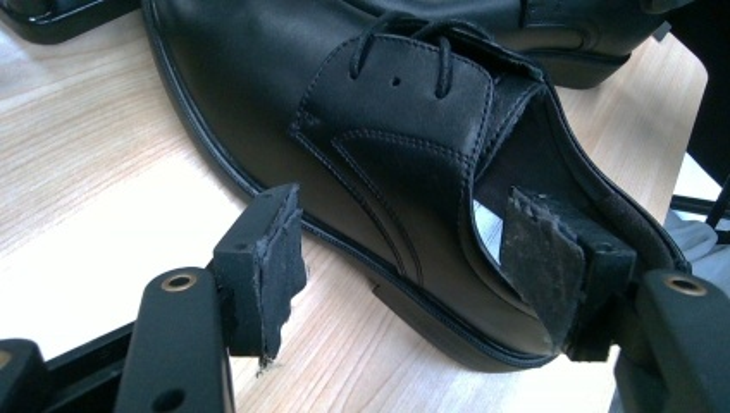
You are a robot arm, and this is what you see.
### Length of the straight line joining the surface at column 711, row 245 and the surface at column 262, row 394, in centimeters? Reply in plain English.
It's about 34.1 cm.

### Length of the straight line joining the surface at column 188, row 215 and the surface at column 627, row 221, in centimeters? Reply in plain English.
It's about 19.2 cm.

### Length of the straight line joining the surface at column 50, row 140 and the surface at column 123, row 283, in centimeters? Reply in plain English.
It's about 7.5 cm.

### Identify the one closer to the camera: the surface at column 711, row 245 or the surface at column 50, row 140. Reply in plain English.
That's the surface at column 50, row 140.

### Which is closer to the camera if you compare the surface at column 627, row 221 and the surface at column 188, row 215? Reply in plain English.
It looks like the surface at column 627, row 221 is nearer.

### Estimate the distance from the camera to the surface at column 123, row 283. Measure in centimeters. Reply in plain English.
That's 15.7 cm.

